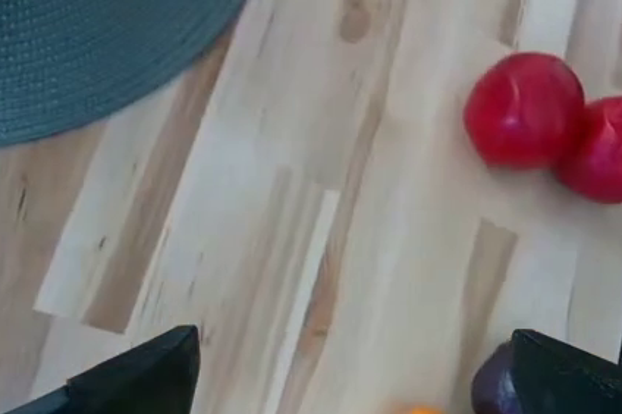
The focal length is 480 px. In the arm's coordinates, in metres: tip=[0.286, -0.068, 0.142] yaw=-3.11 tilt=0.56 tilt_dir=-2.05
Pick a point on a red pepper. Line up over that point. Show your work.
Red pepper: at (616, 163)
Going straight down, the gripper lands at: (256, 340)
Gap right in the image ≈ 0.203 m
Gap up in the image ≈ 0.103 m
Image right, in the arm's axes = (cos(yaw), sin(yaw)) = (cos(-3.11), sin(-3.11)) = (-1.000, -0.032)
Image up, in the arm's axes = (-sin(yaw), cos(yaw)) = (0.032, -1.000)
Move = gap right × image right + gap up × image up = 0.203 × (-1.000, -0.032) + 0.103 × (0.032, -1.000) = (-0.200, -0.109) m
Target = tip + move = (0.286, -0.068) + (-0.200, -0.109) = (0.086, -0.177) m
Distance to move = √((-0.200)² + (-0.109)²) = 0.228 m
Lined up before the move (within 0.02 m)? 0.228 ≥ 0.02, so no
